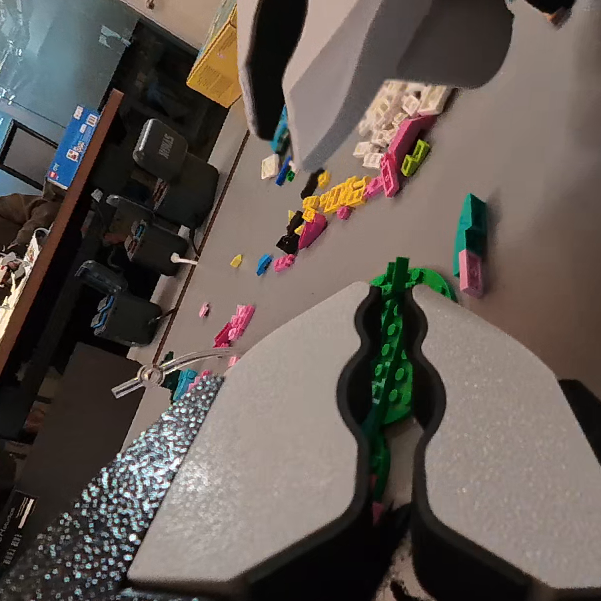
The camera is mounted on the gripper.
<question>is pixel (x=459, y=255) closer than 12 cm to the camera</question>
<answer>nope</answer>
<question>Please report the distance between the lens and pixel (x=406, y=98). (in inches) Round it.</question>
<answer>11</answer>
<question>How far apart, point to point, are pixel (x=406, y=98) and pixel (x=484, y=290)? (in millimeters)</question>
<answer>139</answer>
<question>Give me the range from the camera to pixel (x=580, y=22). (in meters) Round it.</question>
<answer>0.18</answer>
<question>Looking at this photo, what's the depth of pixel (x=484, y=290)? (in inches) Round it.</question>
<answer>7</answer>
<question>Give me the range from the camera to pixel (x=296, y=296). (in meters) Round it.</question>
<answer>0.31</answer>
